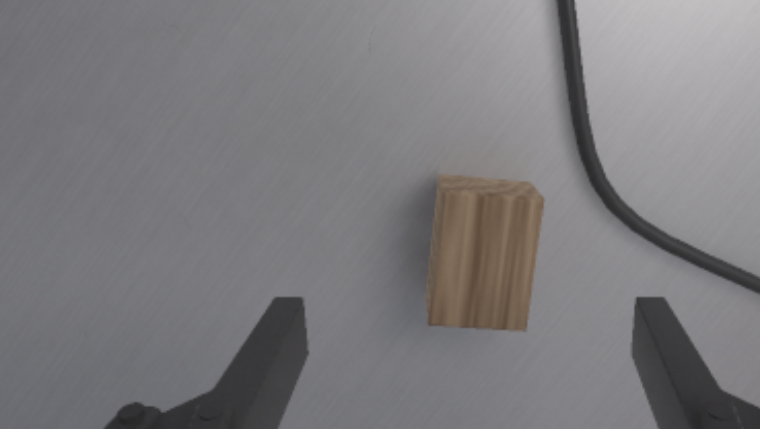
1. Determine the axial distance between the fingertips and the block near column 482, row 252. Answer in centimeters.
3.7 cm
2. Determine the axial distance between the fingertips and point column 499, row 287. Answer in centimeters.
3.7 cm
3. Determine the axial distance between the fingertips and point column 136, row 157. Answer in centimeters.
5.4 cm
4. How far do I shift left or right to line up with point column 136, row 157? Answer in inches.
left: 4.2 in
